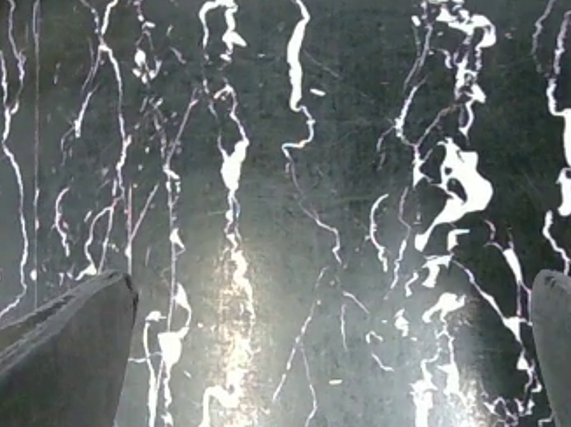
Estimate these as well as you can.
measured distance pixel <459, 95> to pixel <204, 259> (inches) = 6.5
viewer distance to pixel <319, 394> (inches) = 14.6
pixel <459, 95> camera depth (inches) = 13.5
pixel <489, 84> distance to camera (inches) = 13.3
